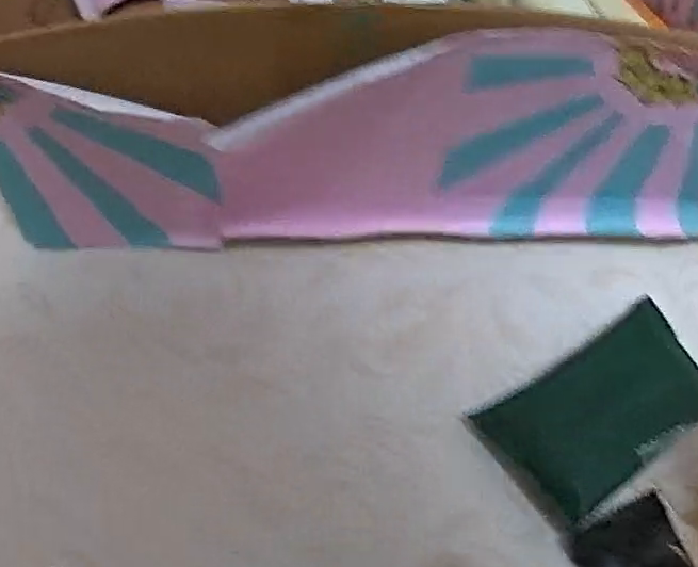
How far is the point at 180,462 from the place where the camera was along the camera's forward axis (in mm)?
202

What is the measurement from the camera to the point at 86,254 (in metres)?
0.246

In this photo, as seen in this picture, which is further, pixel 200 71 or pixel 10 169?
pixel 10 169

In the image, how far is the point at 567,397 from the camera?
21.4cm

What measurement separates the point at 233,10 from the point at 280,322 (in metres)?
0.110

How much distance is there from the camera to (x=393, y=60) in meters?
0.169

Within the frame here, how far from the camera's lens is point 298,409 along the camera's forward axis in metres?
0.213

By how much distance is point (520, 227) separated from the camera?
0.818 ft

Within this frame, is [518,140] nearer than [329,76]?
No

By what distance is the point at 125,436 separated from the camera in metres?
0.206

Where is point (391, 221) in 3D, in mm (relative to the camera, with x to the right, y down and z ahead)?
(16, -23, 244)

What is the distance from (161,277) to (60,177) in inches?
2.16

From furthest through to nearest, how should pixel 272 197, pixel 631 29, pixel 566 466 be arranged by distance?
pixel 272 197 > pixel 566 466 > pixel 631 29

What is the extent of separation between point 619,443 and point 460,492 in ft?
0.189

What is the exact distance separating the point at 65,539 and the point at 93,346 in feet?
0.229

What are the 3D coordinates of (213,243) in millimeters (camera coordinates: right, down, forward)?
(-51, -16, 245)

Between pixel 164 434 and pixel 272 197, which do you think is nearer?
pixel 164 434

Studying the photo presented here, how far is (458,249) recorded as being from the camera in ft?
0.829

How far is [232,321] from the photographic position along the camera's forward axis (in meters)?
0.231

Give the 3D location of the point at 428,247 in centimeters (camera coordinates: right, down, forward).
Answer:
(3.0, -1.4, 25.2)

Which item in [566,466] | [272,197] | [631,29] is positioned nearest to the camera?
[631,29]

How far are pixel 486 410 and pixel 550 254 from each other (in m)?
0.077

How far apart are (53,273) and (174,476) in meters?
0.099
